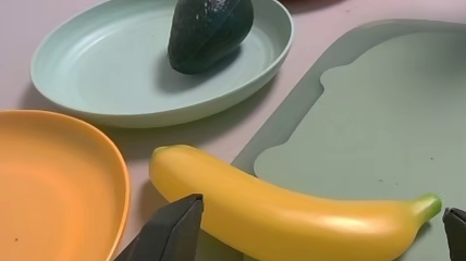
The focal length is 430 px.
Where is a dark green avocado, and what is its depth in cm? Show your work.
Location: (215, 13)
Edges: (177, 2), (236, 47)
Size in the image = √((236 - 177)² + (47 - 2)²) = 74 px
Physical size ≈ 5.2 cm
Distance = focal length · physical size / size in the image = 430 · 5.2 / 74 = 30.2 cm
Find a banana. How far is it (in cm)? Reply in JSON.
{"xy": [290, 230], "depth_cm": 18.8}
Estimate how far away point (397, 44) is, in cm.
34.1
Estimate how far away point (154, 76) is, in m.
0.33
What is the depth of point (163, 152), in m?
0.23
